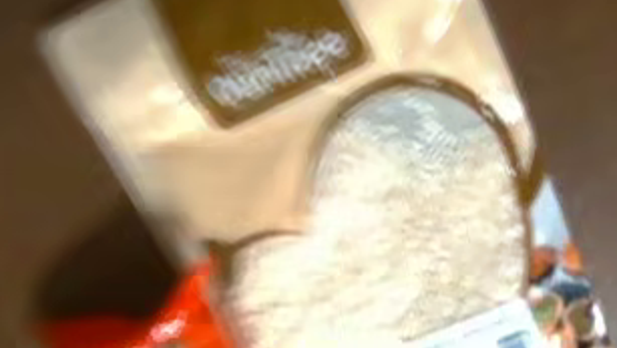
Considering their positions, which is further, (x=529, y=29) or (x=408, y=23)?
(x=529, y=29)

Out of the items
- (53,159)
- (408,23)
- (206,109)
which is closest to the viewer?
(408,23)

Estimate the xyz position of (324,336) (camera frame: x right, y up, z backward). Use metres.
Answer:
(0.007, -0.063, -0.251)

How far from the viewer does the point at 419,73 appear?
9.66 inches

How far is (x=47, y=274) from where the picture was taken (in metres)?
0.288

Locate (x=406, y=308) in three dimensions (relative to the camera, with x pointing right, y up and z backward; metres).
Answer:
(0.038, -0.052, -0.251)

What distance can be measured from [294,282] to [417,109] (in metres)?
0.082

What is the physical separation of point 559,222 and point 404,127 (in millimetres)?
70

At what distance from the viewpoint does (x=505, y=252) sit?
0.815 feet

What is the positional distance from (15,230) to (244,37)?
135mm

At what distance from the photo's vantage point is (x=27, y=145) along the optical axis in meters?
0.287

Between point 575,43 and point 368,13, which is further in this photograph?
point 575,43

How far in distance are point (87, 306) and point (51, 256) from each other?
0.089 feet

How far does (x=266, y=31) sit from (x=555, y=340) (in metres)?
0.162

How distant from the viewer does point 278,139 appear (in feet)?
0.850

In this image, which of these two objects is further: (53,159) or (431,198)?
(53,159)

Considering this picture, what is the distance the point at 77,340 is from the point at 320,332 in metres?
0.093

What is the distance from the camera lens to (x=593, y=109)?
0.273 meters

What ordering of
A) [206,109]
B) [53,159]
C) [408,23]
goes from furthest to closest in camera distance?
1. [53,159]
2. [206,109]
3. [408,23]

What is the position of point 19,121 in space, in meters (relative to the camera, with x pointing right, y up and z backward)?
(-0.125, 0.022, -0.287)

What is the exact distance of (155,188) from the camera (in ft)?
0.871

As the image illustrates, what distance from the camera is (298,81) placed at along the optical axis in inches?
9.89

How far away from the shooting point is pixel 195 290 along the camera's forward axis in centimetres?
23.4
